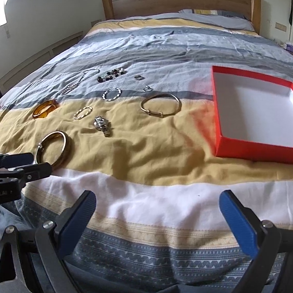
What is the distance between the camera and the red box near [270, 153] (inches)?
6
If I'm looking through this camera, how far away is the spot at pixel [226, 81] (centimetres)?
29
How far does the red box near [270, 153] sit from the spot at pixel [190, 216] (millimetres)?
126
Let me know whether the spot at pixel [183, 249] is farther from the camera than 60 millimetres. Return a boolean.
true
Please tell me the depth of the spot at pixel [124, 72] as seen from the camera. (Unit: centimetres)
39
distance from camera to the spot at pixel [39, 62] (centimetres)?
123
